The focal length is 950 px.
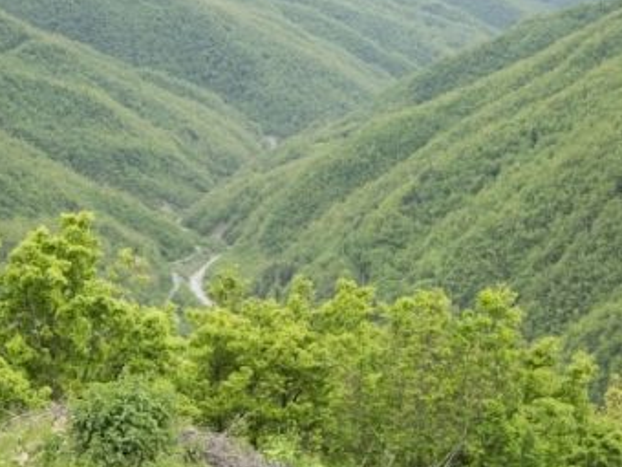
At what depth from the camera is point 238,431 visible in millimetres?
29872

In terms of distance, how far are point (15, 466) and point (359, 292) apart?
32272 mm

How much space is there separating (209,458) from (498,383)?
632 inches

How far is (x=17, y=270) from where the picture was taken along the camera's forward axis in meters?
35.1

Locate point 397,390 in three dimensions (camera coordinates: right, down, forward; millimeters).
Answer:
(3071, 5559, 33921)

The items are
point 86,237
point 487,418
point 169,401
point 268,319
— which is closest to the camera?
point 169,401

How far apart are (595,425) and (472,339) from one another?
42.9 ft

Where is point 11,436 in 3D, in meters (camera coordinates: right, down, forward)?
(-5.88, 3.99, 18.83)

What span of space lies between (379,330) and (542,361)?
7.18 meters

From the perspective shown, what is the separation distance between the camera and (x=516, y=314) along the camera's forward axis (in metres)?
35.1

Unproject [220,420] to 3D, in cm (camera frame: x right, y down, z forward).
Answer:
(-386, 795, 4086)

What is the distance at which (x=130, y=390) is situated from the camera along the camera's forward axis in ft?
60.8

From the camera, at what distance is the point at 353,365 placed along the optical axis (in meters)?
37.1

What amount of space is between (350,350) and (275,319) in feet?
19.1

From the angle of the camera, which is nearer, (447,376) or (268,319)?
(447,376)

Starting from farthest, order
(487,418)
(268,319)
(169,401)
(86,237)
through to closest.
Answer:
(268,319)
(86,237)
(487,418)
(169,401)

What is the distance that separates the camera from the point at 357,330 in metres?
44.5

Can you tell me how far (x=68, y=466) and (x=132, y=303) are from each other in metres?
23.7

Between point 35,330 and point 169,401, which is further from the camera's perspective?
point 35,330

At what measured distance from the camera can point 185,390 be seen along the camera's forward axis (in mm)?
41787

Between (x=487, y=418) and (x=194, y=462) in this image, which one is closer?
(x=194, y=462)

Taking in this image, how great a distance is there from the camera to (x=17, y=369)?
3366 cm

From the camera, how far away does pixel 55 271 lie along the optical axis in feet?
113
